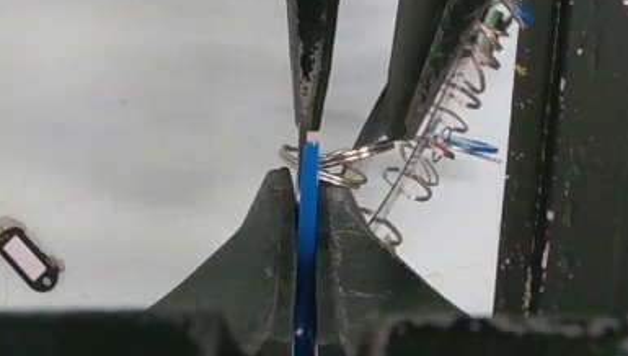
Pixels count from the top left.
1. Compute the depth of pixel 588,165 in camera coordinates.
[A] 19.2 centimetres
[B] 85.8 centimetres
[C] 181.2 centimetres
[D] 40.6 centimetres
[D] 40.6 centimetres
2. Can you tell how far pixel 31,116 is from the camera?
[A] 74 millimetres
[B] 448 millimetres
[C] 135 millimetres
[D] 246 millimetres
[B] 448 millimetres
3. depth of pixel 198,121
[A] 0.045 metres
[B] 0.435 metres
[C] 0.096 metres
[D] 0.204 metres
[B] 0.435 metres
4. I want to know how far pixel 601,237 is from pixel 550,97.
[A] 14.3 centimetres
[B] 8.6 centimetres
[B] 8.6 centimetres
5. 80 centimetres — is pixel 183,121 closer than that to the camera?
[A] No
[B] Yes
[B] Yes
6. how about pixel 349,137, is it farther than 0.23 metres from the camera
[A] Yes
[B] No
[A] Yes
